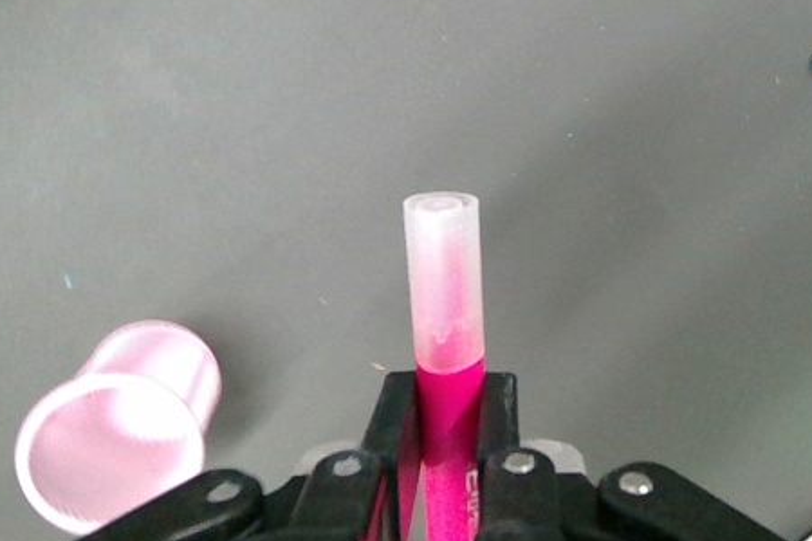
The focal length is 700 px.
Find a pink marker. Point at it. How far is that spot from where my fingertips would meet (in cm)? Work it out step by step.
Where the fingertips would meet: pixel (452, 445), depth ≈ 16.4 cm
Pink marker: pixel (441, 219), depth ≈ 14.2 cm
Ahead = object depth - fingertip depth = 14.2 - 16.4 = -2.2 cm
Right of the fingertips ≈ -0.1 cm
Down from the fingertips ≈ -5.4 cm
Straight-line distance = √(ahead² + right² + down²) = √((-2.2)² + (-0.1)² + (-5.4)²) = 5.8 cm
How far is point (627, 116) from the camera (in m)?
0.52
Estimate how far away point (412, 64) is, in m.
0.48
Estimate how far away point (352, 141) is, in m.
0.47
